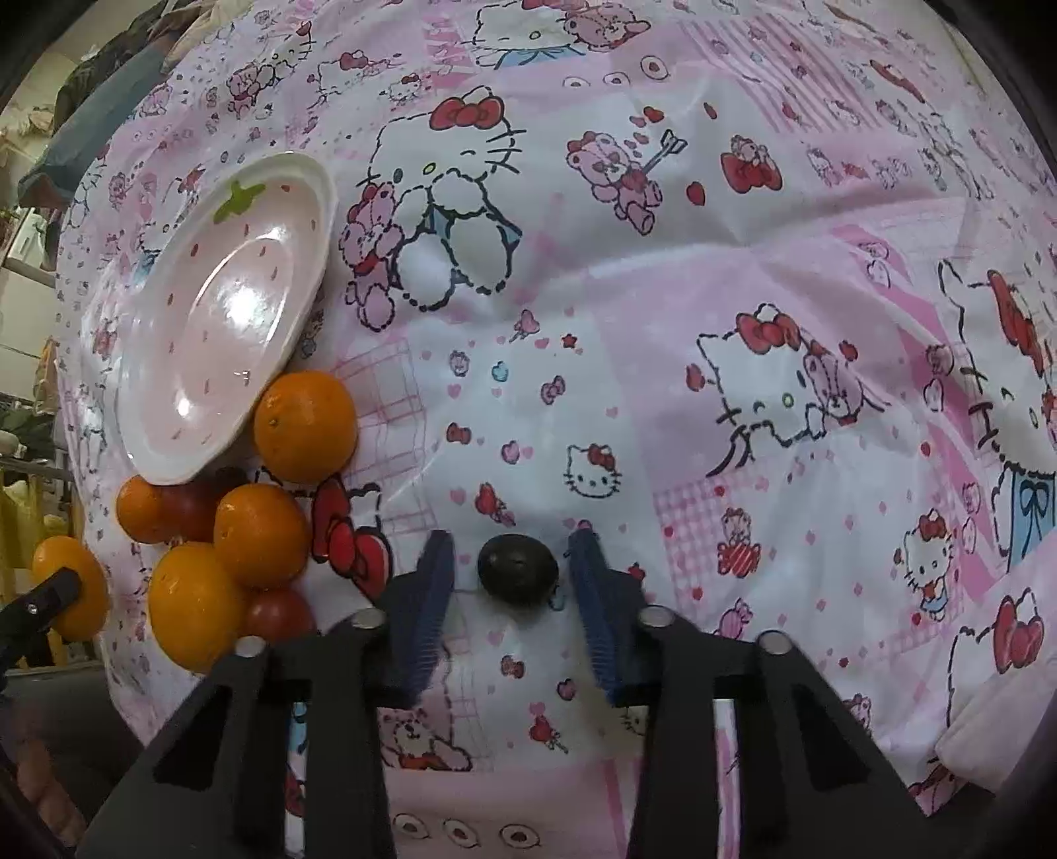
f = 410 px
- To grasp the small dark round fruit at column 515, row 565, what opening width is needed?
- 2.4 centimetres
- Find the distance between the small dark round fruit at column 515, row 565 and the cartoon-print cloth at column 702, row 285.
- 11.7 centimetres
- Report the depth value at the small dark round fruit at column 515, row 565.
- 11.3 centimetres
